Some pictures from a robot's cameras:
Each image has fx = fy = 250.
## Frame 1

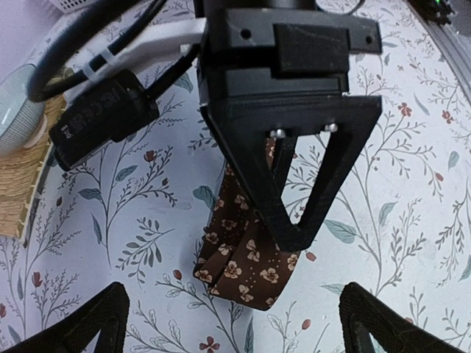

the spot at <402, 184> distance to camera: 7.2 inches
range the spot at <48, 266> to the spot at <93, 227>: 2.5 inches
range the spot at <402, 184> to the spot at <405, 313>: 4.2 inches
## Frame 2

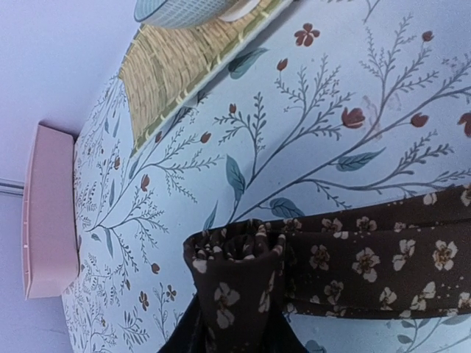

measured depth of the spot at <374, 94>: 3.9 inches
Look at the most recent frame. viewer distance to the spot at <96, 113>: 13.9 inches
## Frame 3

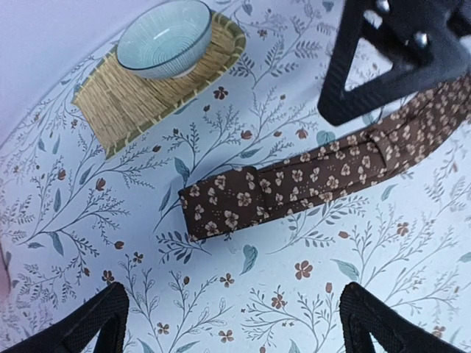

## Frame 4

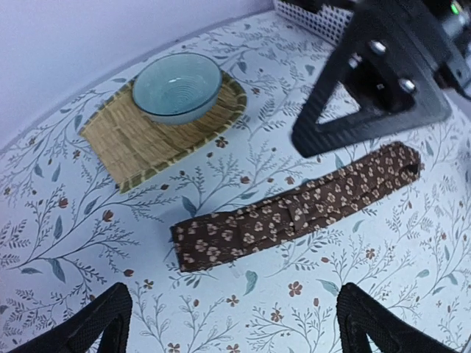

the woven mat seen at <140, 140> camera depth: 12.1 inches
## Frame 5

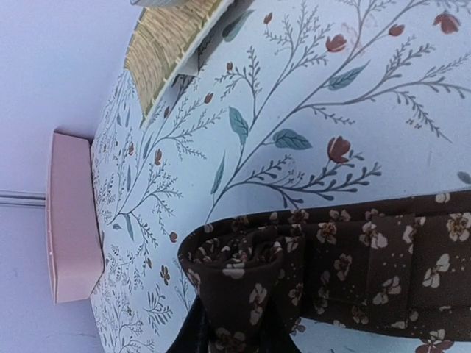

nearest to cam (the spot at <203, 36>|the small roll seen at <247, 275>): the small roll seen at <247, 275>
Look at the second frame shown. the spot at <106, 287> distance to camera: 9.7 inches
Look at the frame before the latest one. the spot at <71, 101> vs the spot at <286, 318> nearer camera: the spot at <286, 318>
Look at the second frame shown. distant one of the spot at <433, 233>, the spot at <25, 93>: the spot at <25, 93>
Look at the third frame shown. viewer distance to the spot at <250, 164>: 9.5 inches
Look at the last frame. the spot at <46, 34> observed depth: 10.7 inches
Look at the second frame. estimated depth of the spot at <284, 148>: 5.0 inches
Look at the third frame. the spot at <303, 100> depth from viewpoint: 9.9 inches
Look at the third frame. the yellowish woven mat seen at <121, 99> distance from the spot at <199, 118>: 4.0 inches
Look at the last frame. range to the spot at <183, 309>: 7.1 inches
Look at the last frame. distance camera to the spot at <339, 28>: 4.1 inches
